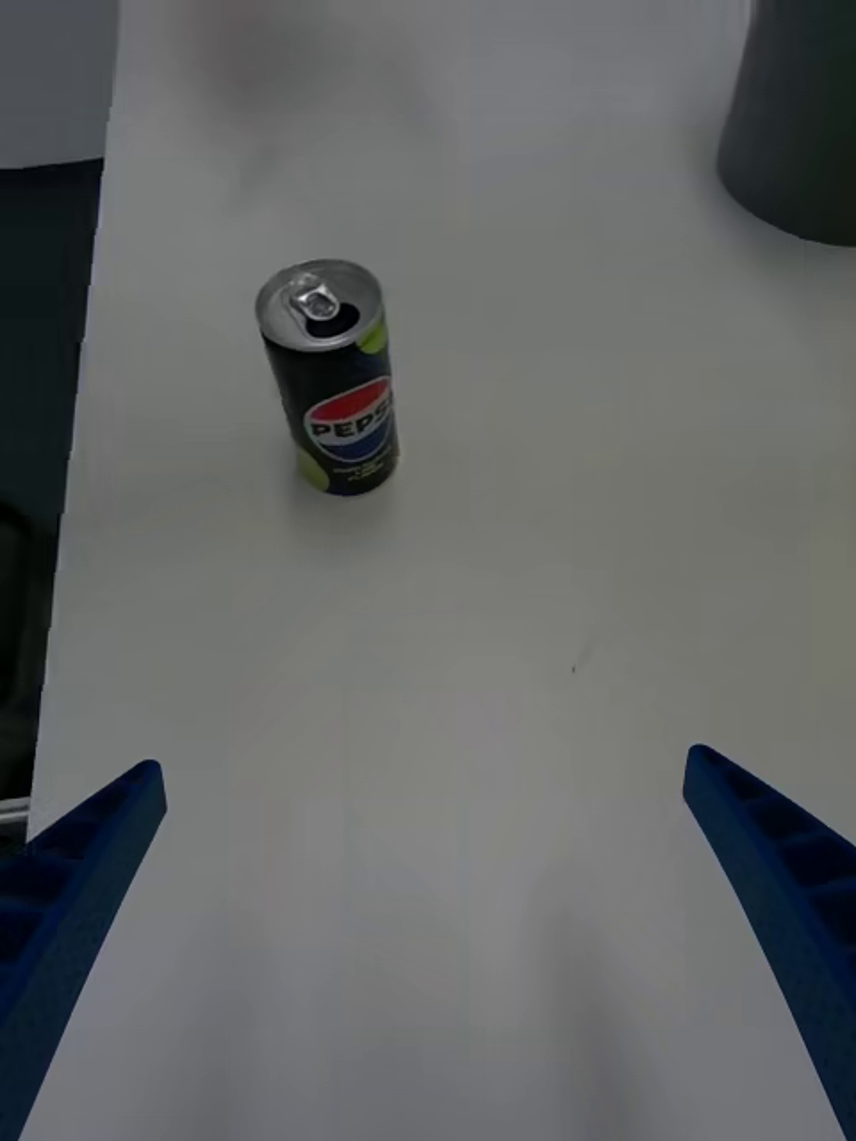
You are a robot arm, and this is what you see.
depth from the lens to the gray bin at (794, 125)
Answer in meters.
0.407 meters
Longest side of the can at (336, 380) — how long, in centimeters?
10.9 centimeters
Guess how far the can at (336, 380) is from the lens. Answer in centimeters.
28.2 centimeters
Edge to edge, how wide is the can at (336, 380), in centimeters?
4.7 centimeters
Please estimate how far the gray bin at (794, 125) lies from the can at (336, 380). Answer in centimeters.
33.9 centimeters
